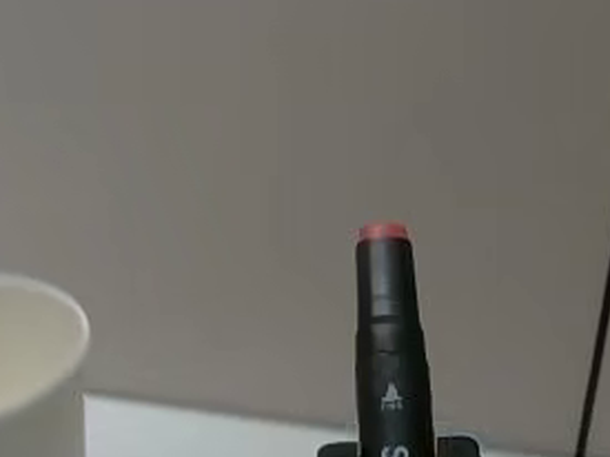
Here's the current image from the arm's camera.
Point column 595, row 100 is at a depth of 12.7 inches.
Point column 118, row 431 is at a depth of 16.7 inches.
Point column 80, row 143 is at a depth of 15.4 inches.
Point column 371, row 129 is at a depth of 13.9 inches.
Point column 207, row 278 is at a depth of 16.1 inches.
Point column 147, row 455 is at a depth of 16.1 inches.
